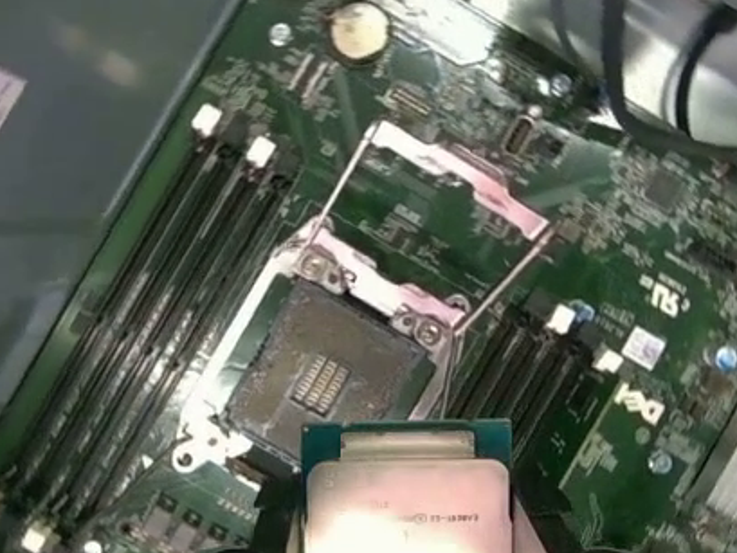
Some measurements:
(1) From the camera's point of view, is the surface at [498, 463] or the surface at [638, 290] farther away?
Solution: That's the surface at [638, 290].
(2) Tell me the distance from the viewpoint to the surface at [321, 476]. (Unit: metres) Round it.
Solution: Around 0.15m.
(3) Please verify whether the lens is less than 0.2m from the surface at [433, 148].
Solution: No
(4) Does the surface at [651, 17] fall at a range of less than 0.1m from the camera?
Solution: No
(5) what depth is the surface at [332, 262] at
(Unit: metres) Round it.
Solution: Estimated at 0.25m.
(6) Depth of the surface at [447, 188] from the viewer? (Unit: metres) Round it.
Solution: Approximately 0.25m.
